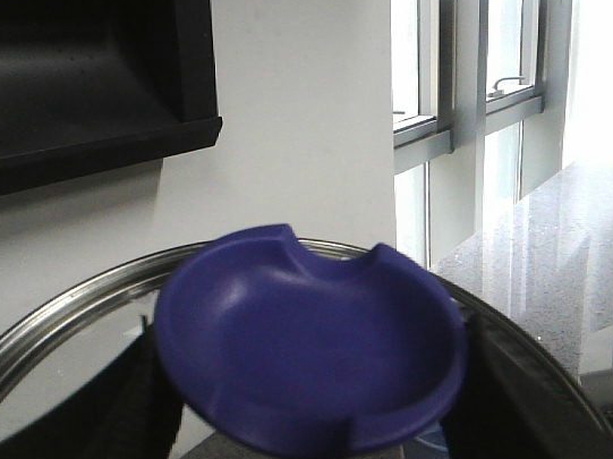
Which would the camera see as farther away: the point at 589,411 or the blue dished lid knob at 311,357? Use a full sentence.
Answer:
In this photo, of the point at 589,411 and the blue dished lid knob at 311,357, the more distant one is the point at 589,411.
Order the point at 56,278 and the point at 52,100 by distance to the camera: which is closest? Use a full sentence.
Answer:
Of the point at 56,278 and the point at 52,100, the camera is closer to the point at 52,100.
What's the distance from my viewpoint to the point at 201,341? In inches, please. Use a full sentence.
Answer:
Along the camera's viewing axis, the point at 201,341 is 4.3 inches out.
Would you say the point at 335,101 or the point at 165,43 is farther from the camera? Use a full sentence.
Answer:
Seen from the camera, of the point at 335,101 and the point at 165,43 the further one is the point at 335,101.
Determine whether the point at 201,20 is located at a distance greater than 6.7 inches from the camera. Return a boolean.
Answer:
true
